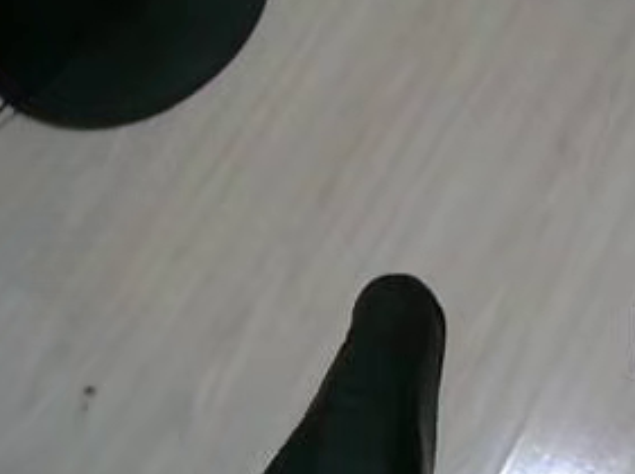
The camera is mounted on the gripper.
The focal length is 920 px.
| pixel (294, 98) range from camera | 35.4 in |
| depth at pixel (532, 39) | 33.3 in |
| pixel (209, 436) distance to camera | 31.7 in |
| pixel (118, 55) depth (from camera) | 37.7 in |
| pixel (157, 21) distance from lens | 37.8 in |
